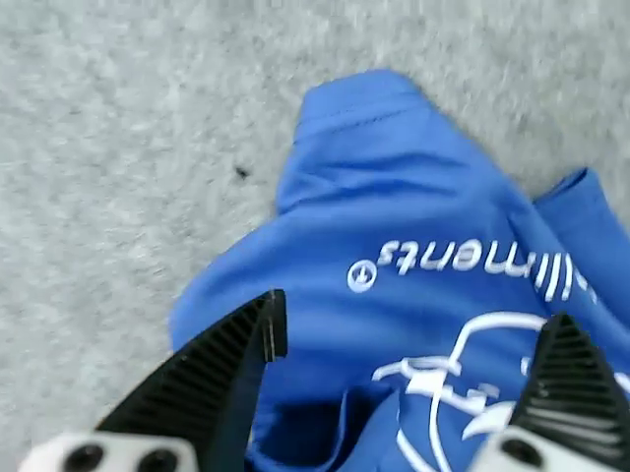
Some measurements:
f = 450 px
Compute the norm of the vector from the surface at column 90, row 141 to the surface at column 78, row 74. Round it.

1 inch

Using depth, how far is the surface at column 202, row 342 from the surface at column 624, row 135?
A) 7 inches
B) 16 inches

A)

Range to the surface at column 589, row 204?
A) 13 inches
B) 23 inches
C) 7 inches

C)

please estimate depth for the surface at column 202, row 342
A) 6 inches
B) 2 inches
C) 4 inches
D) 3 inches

C)

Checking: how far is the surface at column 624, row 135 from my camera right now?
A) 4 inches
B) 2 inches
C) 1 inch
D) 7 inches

D)

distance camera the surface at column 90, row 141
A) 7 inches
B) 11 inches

A)

